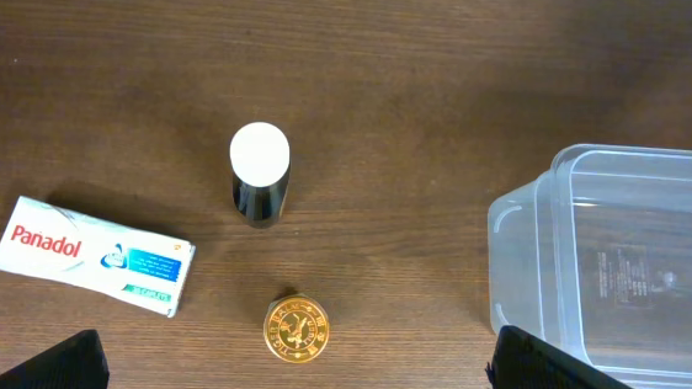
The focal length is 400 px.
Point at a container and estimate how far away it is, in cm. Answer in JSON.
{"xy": [592, 227], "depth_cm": 32.4}
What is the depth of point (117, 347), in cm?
28.1
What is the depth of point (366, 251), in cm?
30.7
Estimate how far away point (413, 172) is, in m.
0.322
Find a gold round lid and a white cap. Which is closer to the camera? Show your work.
Gold round lid: pixel (297, 320), depth ~ 24.4 cm
White cap: pixel (259, 144), depth ~ 20.1 cm
Comparison: 20.1 < 24.4
Closer: white cap
